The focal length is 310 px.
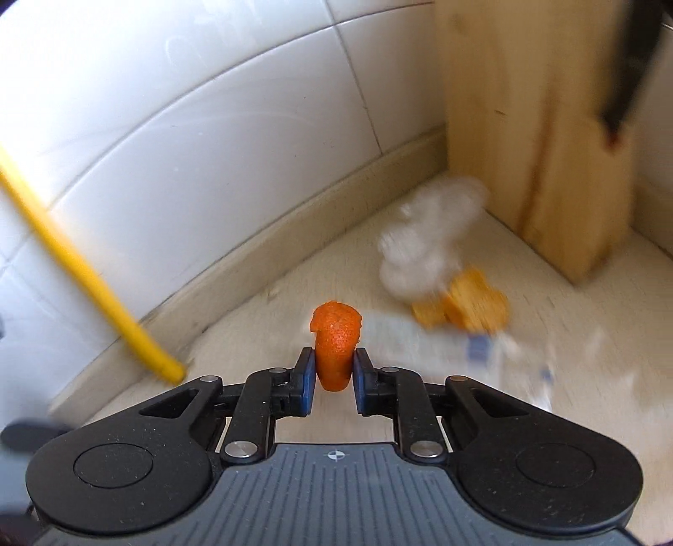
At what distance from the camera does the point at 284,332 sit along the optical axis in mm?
230

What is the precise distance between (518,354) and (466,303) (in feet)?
0.163

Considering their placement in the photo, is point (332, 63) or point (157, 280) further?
point (157, 280)

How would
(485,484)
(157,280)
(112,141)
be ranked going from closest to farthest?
1. (485,484)
2. (112,141)
3. (157,280)

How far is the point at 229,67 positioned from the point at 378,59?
115mm

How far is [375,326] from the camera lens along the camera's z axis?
0.211 m

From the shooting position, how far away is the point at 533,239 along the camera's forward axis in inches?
8.04

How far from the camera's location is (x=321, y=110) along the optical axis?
206mm

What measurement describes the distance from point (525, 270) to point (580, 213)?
68 mm

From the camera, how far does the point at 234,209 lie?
0.720 feet

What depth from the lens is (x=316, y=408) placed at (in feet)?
0.621

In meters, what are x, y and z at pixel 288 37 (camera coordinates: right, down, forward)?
(-0.036, -0.167, 0.158)

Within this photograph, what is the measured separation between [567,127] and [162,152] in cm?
24.2

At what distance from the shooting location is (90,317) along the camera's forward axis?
194 millimetres

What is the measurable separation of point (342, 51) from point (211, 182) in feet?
0.442

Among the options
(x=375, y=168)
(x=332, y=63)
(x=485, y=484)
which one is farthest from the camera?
(x=375, y=168)

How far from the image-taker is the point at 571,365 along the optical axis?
16.2 cm

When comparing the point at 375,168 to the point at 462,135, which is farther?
the point at 375,168

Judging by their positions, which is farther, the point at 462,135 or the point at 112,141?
the point at 462,135

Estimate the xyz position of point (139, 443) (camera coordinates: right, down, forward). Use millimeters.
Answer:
(-43, 34, 51)

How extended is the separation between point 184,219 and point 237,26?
0.457 ft

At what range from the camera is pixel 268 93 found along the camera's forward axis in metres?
0.179

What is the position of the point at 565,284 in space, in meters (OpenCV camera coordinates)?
(0.167, -0.002, 0.192)
